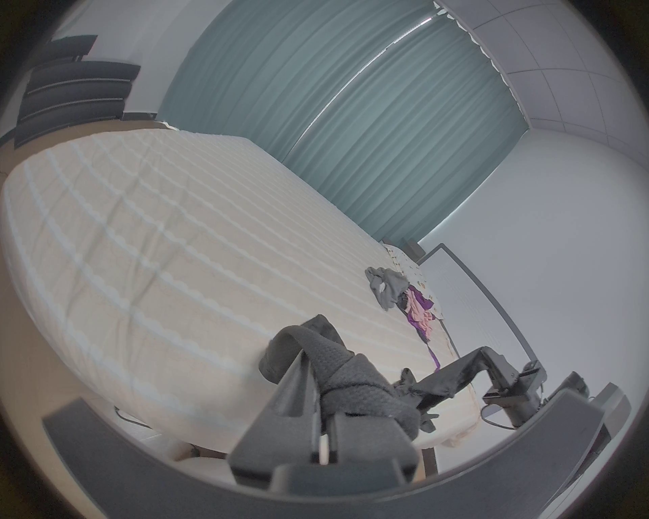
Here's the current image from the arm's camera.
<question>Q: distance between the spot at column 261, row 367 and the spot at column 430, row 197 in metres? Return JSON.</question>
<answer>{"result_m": 2.04}</answer>
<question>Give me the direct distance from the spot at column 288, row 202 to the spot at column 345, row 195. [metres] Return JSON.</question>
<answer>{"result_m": 1.05}</answer>
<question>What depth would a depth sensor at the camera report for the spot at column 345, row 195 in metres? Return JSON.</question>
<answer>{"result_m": 1.66}</answer>
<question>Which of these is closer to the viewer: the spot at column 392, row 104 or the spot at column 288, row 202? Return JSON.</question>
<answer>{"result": "spot at column 288, row 202"}</answer>
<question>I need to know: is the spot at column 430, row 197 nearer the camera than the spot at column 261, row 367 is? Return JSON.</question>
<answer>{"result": false}</answer>
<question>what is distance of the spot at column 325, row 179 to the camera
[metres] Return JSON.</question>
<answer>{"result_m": 1.58}</answer>
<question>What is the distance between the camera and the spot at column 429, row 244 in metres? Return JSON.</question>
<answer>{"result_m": 1.77}</answer>
